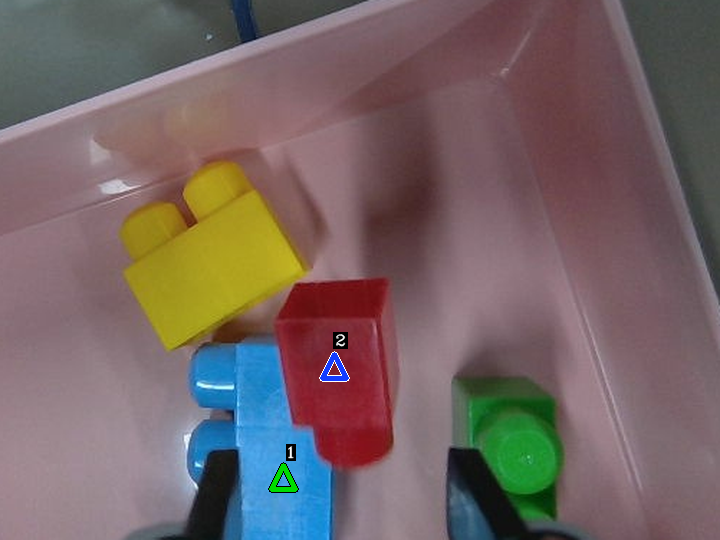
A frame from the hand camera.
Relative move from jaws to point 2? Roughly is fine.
1 millimetre left, 21 millimetres up, 27 millimetres forward
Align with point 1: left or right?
left
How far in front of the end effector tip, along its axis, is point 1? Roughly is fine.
roughly 94 millimetres
